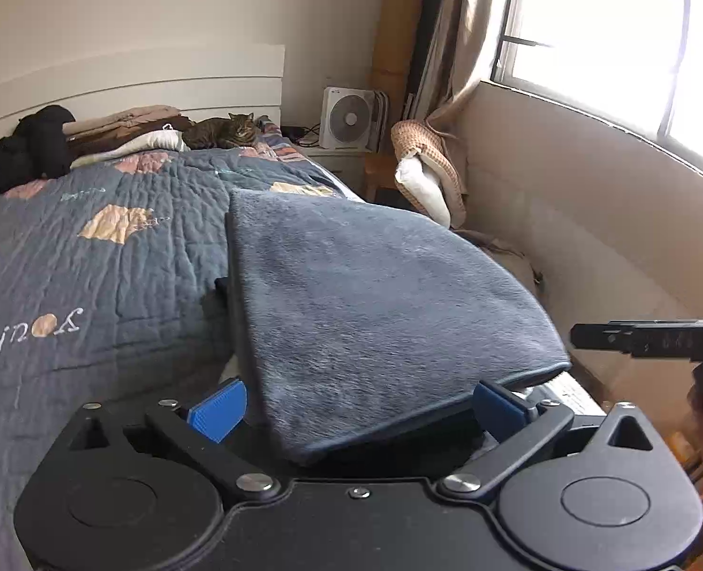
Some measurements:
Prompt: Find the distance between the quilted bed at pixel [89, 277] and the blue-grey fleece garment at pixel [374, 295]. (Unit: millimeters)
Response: 587 mm

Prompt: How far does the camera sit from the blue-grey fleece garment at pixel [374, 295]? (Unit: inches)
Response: 13.2 in

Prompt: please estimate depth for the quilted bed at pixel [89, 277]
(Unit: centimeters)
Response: 56.1 cm

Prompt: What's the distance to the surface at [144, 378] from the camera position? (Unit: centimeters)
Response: 40.1 cm

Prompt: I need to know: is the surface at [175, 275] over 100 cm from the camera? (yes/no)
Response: No

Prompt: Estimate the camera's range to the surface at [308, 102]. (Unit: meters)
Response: 1.787 m

